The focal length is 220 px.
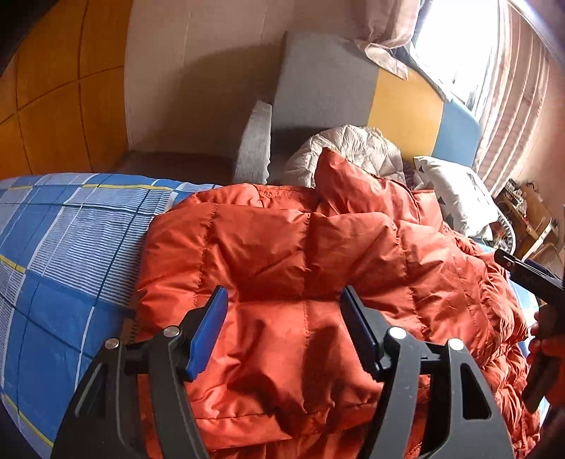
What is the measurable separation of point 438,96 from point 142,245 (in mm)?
1140

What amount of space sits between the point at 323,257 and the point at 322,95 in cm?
75.1

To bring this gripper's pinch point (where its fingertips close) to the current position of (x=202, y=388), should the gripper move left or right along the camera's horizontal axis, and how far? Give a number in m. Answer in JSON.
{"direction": "left", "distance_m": 0.042}

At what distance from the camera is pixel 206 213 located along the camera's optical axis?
163 millimetres

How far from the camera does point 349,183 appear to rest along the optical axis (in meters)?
0.218

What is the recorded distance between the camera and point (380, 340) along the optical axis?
7.0 cm

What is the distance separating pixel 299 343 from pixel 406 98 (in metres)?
0.962

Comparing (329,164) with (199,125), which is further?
(199,125)

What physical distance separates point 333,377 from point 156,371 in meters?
0.091

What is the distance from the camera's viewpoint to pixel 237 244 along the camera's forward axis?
14.7 centimetres

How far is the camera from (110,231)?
0.580 feet

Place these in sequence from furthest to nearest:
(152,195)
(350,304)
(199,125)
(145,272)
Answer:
(199,125), (152,195), (145,272), (350,304)

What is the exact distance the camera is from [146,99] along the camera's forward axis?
2.844 ft

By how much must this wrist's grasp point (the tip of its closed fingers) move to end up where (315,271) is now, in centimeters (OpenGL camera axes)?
(2.2, 1.2, -0.9)

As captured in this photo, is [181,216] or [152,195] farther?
[152,195]

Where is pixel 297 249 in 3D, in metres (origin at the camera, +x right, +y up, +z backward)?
(0.011, -0.008, -0.147)

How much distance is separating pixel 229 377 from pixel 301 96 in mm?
817

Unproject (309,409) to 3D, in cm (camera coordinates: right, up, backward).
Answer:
(1.5, -9.3, -9.1)

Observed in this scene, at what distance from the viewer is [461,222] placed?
0.506 meters

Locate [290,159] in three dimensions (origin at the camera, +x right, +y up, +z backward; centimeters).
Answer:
(2.2, 21.0, -56.2)

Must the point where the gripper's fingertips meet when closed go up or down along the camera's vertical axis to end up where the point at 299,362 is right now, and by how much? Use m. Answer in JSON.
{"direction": "down", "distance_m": 0.037}

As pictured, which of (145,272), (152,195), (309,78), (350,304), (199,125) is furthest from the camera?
(199,125)

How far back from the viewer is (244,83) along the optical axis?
0.857 metres

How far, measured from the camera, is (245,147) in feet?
1.341

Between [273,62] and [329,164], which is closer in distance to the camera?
[329,164]

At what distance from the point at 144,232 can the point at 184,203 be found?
0.214 feet

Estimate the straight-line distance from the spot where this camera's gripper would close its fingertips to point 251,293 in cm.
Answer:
2.2
